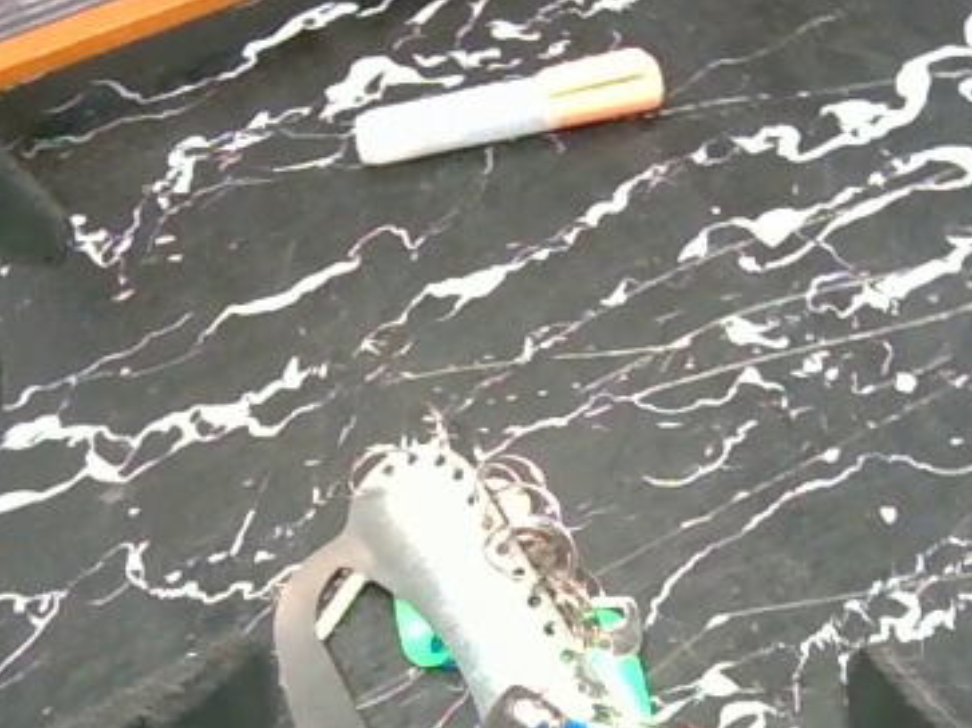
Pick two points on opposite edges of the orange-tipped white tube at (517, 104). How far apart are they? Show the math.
Real size ~ 11.7 cm
Edge pixels: (357, 137), (659, 76)
Apparent size = sqrt((659 - 357)**2 + (137 - 76)**2) = 308 px
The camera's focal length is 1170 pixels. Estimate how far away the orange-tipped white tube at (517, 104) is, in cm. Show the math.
Distance = focal length * real size / apparent size = 1170 * 11.7 / 308 = 44.4 cm
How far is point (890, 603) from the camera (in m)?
0.334
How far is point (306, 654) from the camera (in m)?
0.347
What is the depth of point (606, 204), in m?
0.424
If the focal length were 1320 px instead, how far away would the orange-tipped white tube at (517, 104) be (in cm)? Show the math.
Distance = focal length * real size / apparent size = 1320 * 11.7 / 308 = 50.1 cm
